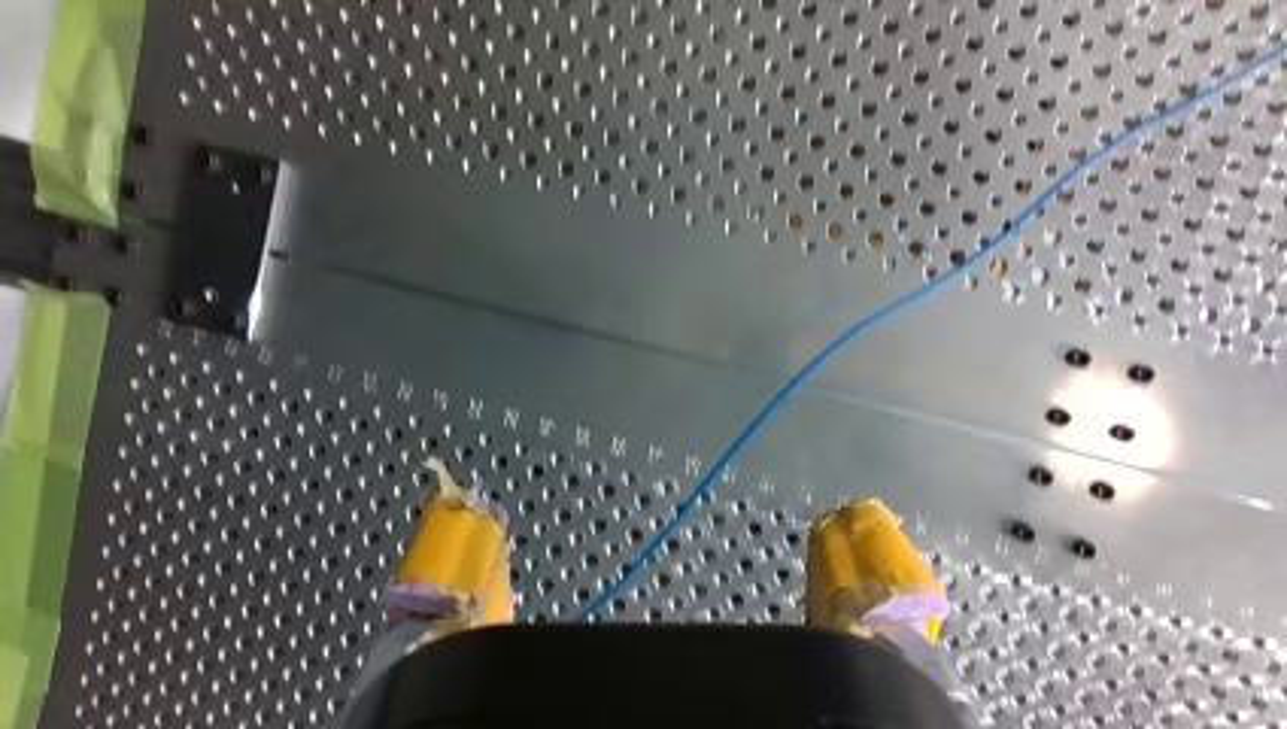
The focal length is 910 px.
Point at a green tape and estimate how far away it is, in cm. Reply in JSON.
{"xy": [86, 92], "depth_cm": 49.2}
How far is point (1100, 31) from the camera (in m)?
0.43
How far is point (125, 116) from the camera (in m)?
0.49
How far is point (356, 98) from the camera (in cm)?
47.6
